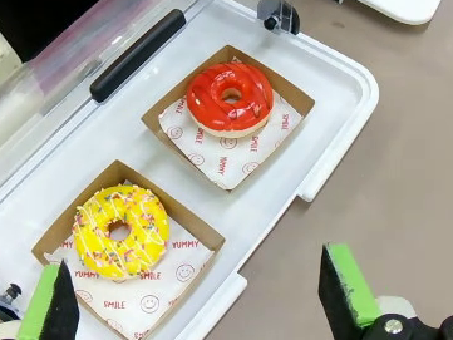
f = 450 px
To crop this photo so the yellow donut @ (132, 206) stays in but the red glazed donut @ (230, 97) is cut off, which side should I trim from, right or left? Right
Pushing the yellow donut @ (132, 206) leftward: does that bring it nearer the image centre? No
